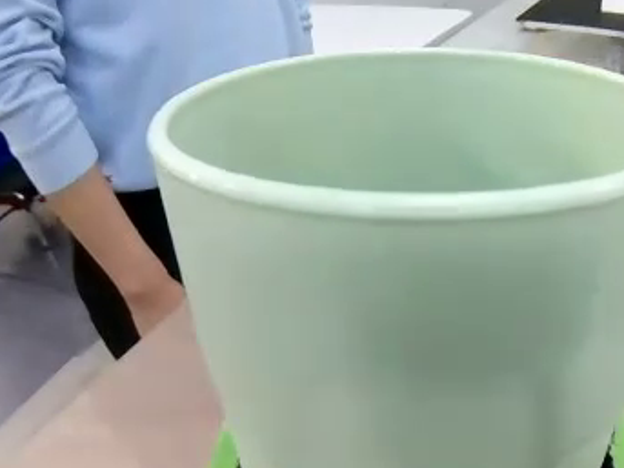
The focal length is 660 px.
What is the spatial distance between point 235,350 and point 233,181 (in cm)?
2.6

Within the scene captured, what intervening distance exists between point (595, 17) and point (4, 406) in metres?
2.073

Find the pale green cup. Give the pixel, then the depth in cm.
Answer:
[428,319], 7.0 cm

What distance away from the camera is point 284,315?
7.6 cm

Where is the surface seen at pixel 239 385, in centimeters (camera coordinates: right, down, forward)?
(-1.0, 2.1, 9.1)

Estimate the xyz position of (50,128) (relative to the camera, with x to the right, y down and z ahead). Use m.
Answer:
(-0.266, -0.106, 0.627)

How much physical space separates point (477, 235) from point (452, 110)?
7.9cm

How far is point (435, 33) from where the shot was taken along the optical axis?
1.386 meters

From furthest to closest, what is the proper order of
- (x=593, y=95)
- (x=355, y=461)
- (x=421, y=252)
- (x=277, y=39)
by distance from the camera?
(x=277, y=39)
(x=593, y=95)
(x=355, y=461)
(x=421, y=252)

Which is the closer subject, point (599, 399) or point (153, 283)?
point (599, 399)

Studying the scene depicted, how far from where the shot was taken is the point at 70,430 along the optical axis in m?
0.536

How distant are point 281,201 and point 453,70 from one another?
81mm

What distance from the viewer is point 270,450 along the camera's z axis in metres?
0.095

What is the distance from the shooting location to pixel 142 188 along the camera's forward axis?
0.741 m

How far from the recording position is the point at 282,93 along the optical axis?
13.1 cm

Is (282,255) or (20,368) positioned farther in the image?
(20,368)

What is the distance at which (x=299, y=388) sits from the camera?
0.082 meters

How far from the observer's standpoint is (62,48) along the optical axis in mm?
666
